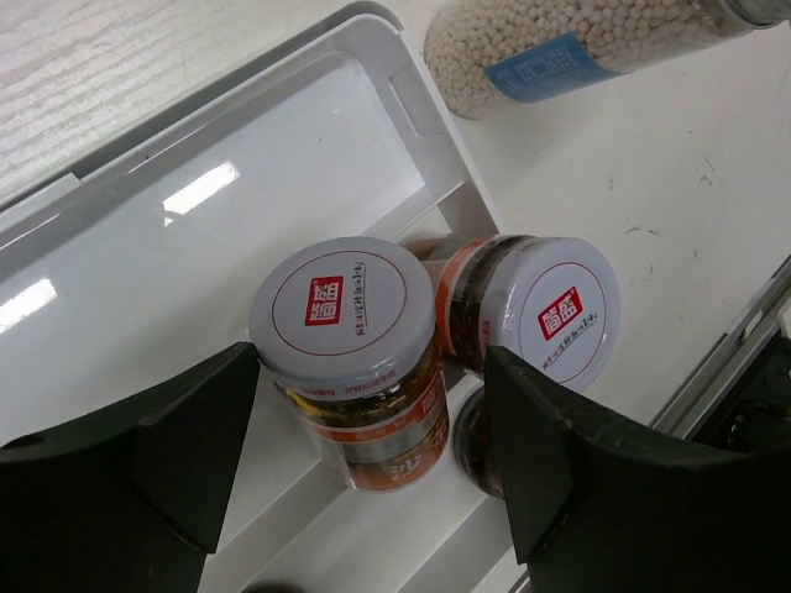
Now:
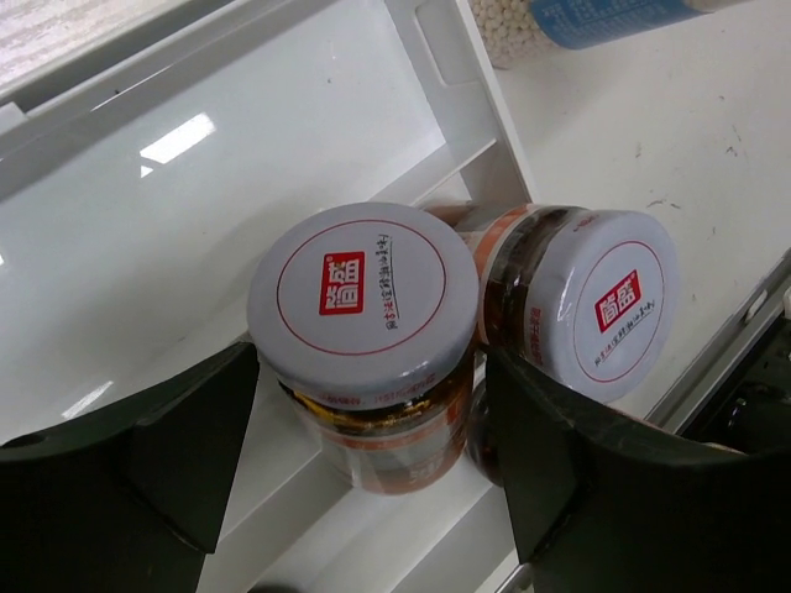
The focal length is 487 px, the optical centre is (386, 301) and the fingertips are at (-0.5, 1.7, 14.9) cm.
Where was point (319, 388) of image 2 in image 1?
[302, 381]
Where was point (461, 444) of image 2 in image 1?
[439, 446]
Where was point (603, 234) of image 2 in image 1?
[541, 256]
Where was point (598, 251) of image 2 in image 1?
[537, 271]
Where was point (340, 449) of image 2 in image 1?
[329, 444]
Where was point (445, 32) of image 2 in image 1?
[414, 95]
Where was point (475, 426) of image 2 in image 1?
[462, 436]
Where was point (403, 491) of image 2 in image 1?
[388, 487]
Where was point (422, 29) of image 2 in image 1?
[396, 93]
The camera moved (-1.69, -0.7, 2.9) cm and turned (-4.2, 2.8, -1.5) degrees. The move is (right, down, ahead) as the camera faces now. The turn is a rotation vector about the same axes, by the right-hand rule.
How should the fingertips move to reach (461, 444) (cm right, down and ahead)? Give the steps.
Same point in image 1: (439, 446)
Lens distortion: small
With the camera's turn undone = (439, 446) rotated by (4.2, -2.8, 1.5) degrees = (411, 408)
Parallax in x = 411 − 461 = -50 px
Pixels from centre = 411 − 386 = 25 px
Depth = (focal length × move right − pixels from centre × move ahead) ÷ parallax = (487 × (-1.69) − 25 × 2.9) ÷ (-50) = (-823.03 − 72.5) ÷ (-50) = -895.53 ÷ (-50) = 17.9 cm
Right of the camera = (x − centre x) × depth ÷ focal length = (461 − 386) × 17.9 ÷ 487 = 2.8 cm
Down from the camera = (y − centre y) × depth ÷ focal length = (444 − 301) × 17.9 ÷ 487 = 5.3 cm
Offset = (right, down, depth) − fingertips = (2.8, 5.3, 17.9) − (-0.5, 1.7, 14.9) = (3.3, 3.6, 3.0) cm
Between the fingers? no
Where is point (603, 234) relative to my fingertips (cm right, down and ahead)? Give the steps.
Same point in image 1: (541, 256)
Lens distortion: small
With the camera's turn undone = (541, 256) rotated by (4.2, -2.8, 1.5) degrees = (518, 224)
Parallax in x = 518 − 603 = -85 px
Pixels from centre = 518 − 386 = 132 px
Depth = (focal length × move right − pixels from centre × move ahead) ÷ parallax = (487 × (-1.69) − 132 × 2.9) ÷ (-85) = (-823.03 − 382.8) ÷ (-85) = -1205.83 ÷ (-85) = 14.2 cm
Right of the camera = (x − centre x) × depth ÷ focal length = (603 − 386) × 14.2 ÷ 487 = 6.3 cm
Down from the camera = (y − centre y) × depth ÷ focal length = (234 − 301) × 14.2 ÷ 487 = -2.0 cm
Offset = (right, down, depth) − fingertips = (6.3, -2.0, 14.2) − (-0.5, 1.7, 14.9) = (6.8, -3.7, -0.7) cm
Between the fingers? no
